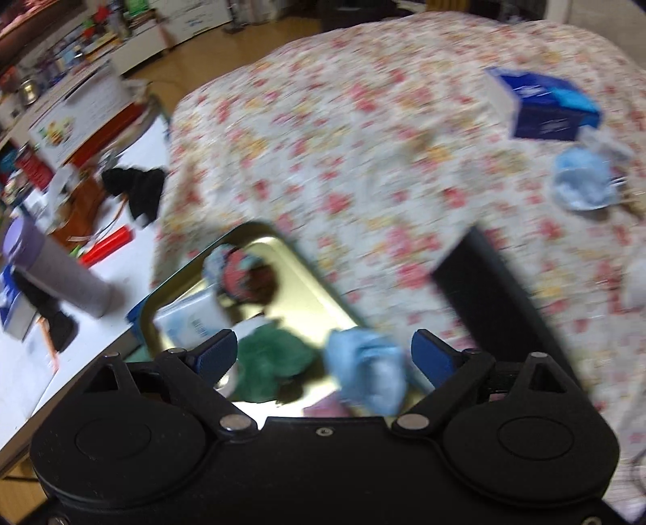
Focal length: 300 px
Which is farther out, the green cloth or the surface at column 235, row 311? Reply in plain English. -> The surface at column 235, row 311, by depth.
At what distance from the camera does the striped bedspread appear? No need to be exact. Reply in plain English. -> I don't see any striped bedspread in this image.
What is the depth value of the surface at column 383, row 53? No need to be exact. Reply in plain English. -> 0.40 m.
What distance separates the gold tin tray at column 306, row 278 from the camera? No need to be exact. Reply in plain English. -> It's about 0.32 m away.
how far away is the blue face mask at column 365, row 373 from the camera in this shot
No need to be exact. Reply in plain English. -> Estimated at 0.23 m.
